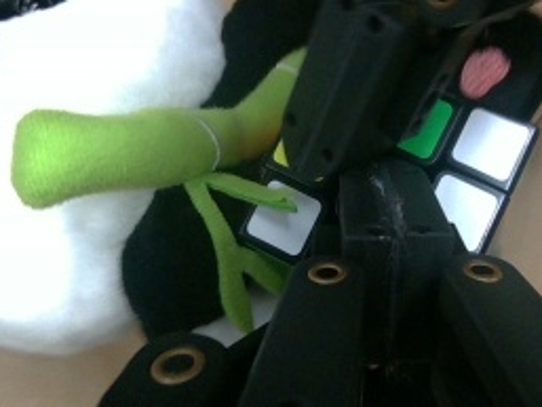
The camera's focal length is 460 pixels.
Estimate the distance from the camera to the panda near (47, 144). Answer in cm. Answer in JSON.
=> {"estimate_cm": 8.5}
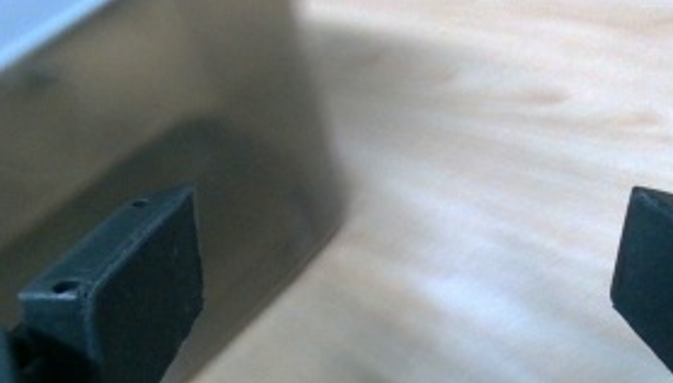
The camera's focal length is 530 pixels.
Estimate the distance from the camera to the point at (548, 246). Answer in cm. Answer in JSON.
=> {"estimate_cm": 17.2}
